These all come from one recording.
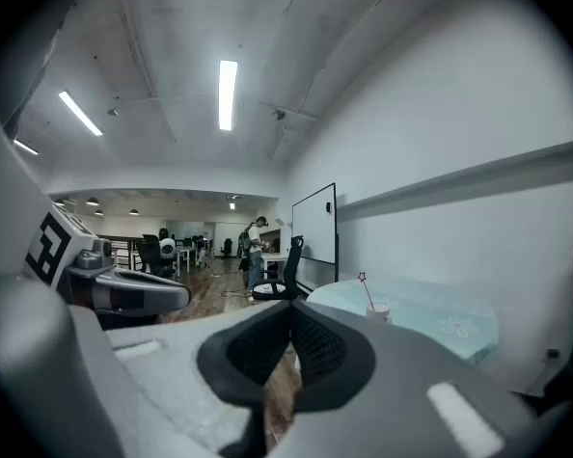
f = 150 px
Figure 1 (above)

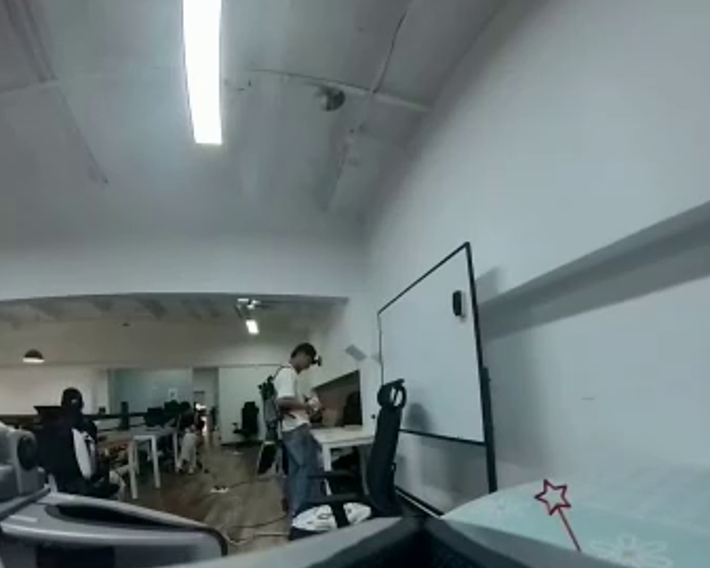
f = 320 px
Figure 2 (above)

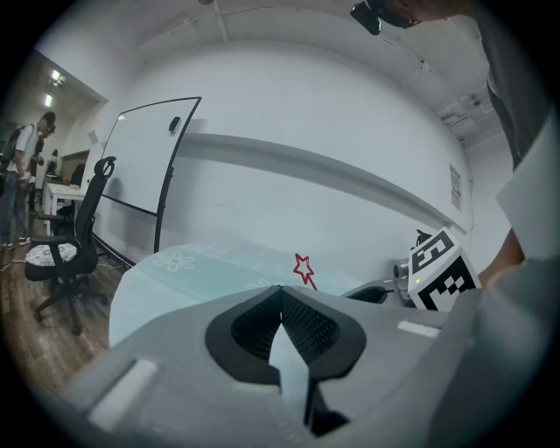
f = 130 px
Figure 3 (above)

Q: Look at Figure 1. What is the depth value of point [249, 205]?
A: around 572 centimeters
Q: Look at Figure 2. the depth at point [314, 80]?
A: around 219 centimeters
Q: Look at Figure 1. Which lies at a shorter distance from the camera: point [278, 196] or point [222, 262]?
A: point [278, 196]
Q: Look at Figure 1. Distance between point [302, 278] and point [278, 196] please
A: around 204 centimeters
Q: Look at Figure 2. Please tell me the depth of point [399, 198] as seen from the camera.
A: around 278 centimeters
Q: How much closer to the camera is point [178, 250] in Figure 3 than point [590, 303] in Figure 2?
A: 52 centimeters
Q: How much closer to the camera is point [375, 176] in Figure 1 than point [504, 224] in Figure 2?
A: 20 centimeters
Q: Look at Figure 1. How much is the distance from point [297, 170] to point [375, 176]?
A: around 205 centimeters
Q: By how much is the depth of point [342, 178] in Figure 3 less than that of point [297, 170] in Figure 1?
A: 198 centimeters
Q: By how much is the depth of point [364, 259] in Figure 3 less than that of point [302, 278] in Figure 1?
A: 184 centimeters
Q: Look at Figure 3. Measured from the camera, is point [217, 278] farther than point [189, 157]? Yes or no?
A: no
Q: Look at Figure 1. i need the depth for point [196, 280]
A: around 337 centimeters
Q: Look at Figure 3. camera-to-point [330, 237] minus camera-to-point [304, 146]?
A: around 18 centimeters
